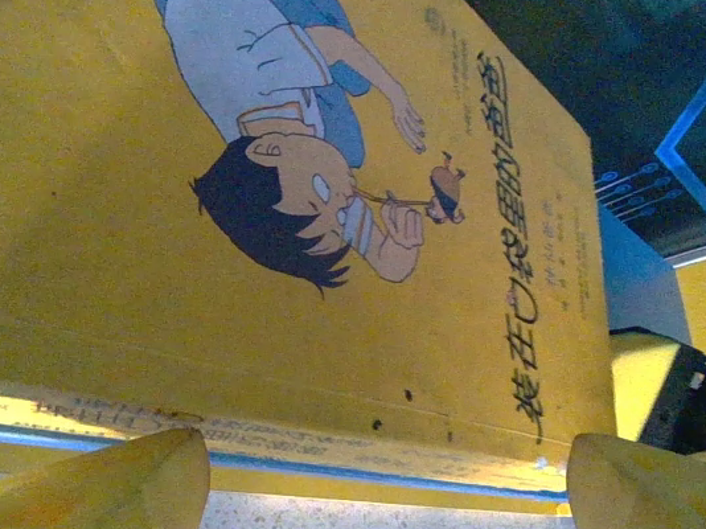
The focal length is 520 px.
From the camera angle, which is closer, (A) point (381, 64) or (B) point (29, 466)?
(A) point (381, 64)

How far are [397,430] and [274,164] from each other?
0.063 metres

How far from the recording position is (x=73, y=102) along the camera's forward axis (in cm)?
8.6

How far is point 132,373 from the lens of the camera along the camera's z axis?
8.3 centimetres

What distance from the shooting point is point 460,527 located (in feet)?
1.203

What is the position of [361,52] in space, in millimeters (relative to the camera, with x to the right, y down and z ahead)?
(2, -55, 134)

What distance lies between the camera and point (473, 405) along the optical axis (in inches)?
5.10

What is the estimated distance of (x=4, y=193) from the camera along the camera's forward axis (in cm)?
7.7

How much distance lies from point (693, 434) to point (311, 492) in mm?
194

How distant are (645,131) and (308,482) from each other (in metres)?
0.475

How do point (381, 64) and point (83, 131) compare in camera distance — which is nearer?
point (83, 131)

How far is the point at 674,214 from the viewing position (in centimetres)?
65.2

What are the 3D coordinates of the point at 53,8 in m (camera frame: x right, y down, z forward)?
(-0.050, -0.043, 0.088)

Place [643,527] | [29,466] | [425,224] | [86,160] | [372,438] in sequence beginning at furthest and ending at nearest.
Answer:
[29,466] → [425,224] → [372,438] → [86,160] → [643,527]

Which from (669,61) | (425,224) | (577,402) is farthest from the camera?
(669,61)

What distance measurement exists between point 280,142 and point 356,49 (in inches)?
1.55

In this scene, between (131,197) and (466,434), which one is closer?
(131,197)

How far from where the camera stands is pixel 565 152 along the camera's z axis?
20.1 cm

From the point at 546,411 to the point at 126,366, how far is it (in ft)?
0.388

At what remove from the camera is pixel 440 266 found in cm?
13.5

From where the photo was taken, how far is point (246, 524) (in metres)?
0.268

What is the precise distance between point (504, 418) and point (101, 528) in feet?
0.338

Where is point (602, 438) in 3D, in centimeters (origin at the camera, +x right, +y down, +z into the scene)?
(4.1, 2.9, 8.3)
